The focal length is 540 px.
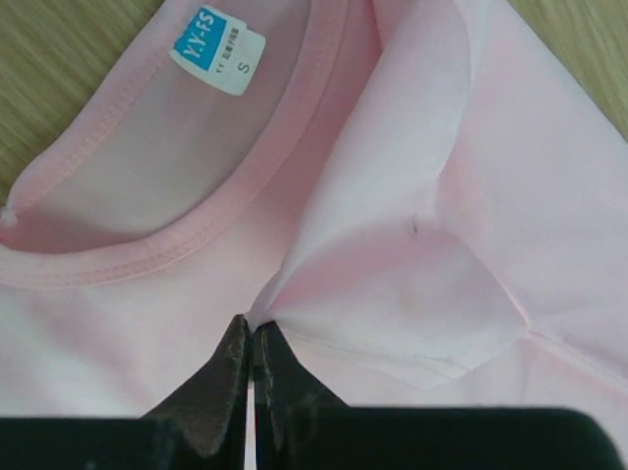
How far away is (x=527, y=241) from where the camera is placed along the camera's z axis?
29.4cm

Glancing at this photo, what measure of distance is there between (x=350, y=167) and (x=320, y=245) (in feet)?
0.088

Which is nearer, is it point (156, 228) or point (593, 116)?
point (156, 228)

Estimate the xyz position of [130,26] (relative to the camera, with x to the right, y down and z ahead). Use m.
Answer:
(-0.064, -0.073, 0.187)

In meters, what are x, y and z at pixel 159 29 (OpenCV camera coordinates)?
(-0.054, -0.072, 0.188)

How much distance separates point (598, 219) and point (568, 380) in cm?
10.5

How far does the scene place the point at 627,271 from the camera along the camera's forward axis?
0.336 m

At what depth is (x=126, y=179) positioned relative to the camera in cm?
19.9

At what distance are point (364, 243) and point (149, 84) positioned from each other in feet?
0.318

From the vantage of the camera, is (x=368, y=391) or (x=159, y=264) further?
(x=368, y=391)

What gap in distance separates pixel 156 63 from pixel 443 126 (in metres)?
0.106

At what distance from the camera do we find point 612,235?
1.055 feet

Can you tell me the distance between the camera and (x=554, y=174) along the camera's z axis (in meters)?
0.289

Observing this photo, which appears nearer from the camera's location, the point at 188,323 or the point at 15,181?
the point at 15,181

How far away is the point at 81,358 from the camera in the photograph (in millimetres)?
209

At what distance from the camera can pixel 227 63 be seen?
0.195 meters

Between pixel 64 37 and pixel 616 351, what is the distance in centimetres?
35.9

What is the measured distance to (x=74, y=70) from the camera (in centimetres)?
18.2

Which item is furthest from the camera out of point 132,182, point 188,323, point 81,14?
point 188,323

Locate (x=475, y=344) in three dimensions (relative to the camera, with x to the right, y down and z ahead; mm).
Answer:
(74, 51, 253)

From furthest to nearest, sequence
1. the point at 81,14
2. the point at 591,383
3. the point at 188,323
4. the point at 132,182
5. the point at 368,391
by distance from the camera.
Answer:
the point at 591,383 → the point at 368,391 → the point at 188,323 → the point at 132,182 → the point at 81,14

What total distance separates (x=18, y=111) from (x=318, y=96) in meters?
0.113

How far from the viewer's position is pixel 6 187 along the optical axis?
0.600ft
